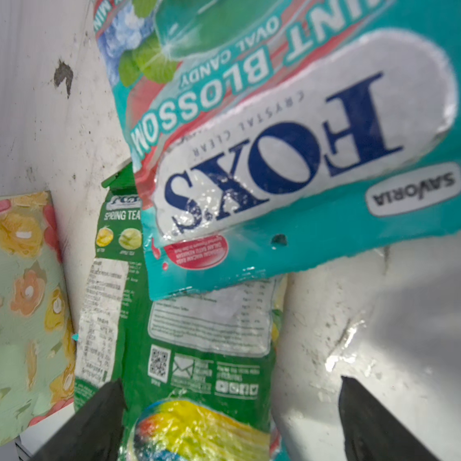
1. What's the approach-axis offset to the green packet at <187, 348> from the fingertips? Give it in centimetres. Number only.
1.9
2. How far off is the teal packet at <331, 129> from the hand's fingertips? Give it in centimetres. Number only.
8.5
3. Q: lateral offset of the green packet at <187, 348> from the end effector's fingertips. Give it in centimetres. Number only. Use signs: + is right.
-1.5
